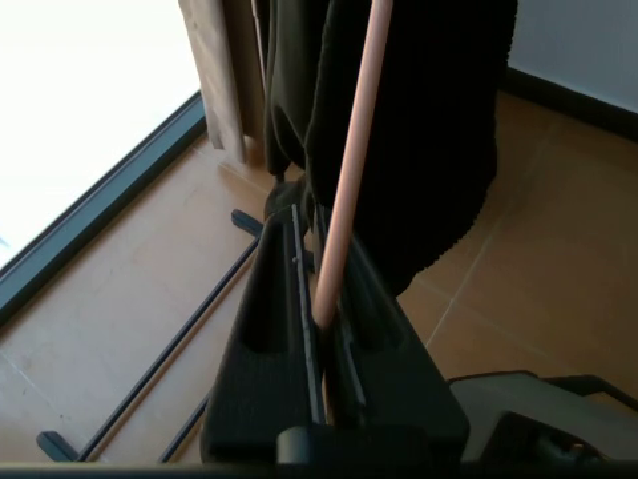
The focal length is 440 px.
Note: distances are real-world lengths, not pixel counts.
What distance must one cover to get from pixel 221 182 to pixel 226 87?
0.355 meters

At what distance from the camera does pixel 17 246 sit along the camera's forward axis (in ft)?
3.963

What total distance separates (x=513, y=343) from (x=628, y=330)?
28.0 cm

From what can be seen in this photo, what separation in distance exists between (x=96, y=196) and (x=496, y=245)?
1.202 metres

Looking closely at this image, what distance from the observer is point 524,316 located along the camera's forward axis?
114.6cm

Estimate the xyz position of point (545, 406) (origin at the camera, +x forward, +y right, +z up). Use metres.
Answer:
(0.850, 0.423, -0.315)

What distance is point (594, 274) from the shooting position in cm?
120.3

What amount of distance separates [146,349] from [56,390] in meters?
0.247

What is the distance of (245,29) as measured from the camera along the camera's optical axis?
3.258 feet

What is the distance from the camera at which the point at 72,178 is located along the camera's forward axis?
1338 millimetres

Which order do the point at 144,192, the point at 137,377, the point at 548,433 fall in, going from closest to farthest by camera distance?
1. the point at 548,433
2. the point at 137,377
3. the point at 144,192

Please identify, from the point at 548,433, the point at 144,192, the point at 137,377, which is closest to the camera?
the point at 548,433

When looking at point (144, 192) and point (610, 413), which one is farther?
point (144, 192)

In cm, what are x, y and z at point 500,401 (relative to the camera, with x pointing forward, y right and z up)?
(84.5, 33.9, -30.5)

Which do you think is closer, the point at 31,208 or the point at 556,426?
the point at 556,426

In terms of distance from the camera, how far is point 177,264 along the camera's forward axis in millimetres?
1219

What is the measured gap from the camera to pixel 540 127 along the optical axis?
57.83 inches

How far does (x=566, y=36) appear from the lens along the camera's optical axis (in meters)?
1.313

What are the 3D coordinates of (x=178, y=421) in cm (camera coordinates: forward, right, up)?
(99.9, -33.7, -43.6)

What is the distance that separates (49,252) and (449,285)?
3.752 feet

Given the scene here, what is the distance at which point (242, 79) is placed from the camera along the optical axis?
1102 millimetres

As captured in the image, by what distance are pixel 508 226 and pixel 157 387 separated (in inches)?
41.30

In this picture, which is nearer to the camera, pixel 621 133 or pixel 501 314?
pixel 501 314
